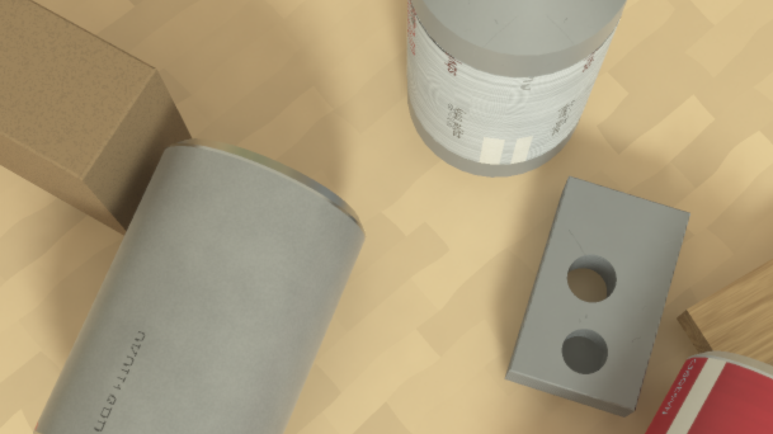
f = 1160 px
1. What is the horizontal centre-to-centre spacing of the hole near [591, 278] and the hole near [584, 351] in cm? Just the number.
2.6
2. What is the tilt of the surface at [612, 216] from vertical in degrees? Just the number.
90
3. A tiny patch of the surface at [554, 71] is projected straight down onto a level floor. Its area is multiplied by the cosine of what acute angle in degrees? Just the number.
89
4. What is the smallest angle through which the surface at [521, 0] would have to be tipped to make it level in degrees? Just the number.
57
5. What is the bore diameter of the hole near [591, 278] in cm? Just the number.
1.7
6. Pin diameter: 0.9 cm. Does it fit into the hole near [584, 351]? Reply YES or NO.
YES
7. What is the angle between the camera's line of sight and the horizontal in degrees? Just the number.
73
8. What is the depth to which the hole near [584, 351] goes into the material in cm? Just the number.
1.4
